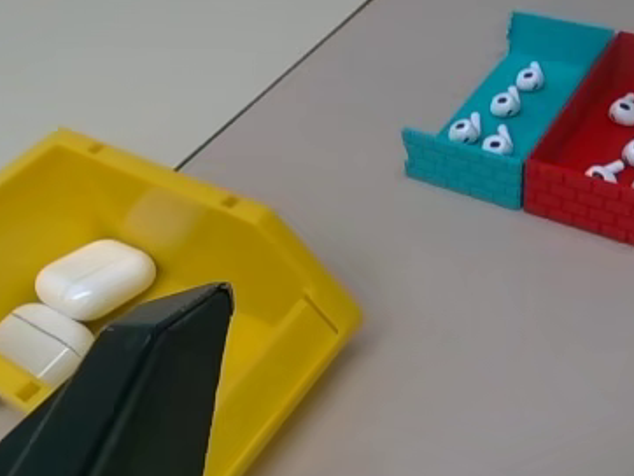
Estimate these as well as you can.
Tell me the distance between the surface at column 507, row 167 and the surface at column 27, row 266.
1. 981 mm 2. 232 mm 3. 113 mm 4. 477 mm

2. 232 mm

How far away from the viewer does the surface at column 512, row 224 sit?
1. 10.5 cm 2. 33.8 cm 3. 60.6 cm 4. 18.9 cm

2. 33.8 cm

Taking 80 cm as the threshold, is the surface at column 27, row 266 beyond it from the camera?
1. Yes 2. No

2. No

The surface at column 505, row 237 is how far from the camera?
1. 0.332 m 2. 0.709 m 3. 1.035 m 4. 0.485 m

1. 0.332 m

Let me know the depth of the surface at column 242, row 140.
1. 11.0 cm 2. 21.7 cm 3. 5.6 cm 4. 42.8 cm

4. 42.8 cm

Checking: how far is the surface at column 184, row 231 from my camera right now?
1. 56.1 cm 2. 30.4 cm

2. 30.4 cm

